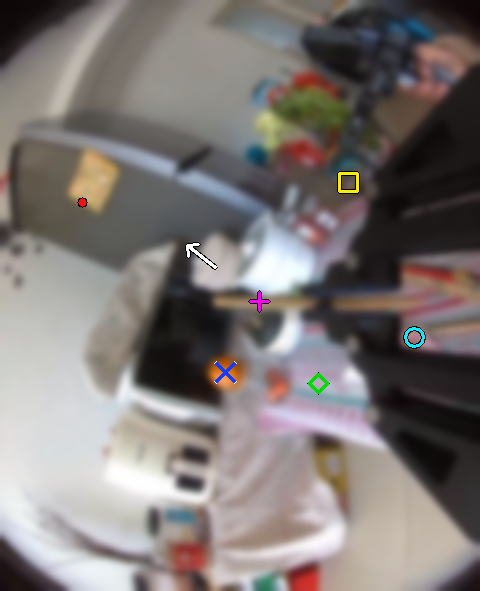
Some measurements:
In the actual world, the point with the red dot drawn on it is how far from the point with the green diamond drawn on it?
~112.1 centimetres

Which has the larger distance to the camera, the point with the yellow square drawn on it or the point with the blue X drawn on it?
the point with the yellow square drawn on it

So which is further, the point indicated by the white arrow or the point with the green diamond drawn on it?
the point indicated by the white arrow

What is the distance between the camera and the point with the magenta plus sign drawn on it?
~13.8 centimetres

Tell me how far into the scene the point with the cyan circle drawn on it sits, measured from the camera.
~23.0 centimetres

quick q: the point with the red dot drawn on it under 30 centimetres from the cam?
nope

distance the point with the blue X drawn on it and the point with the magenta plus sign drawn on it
~41.6 centimetres

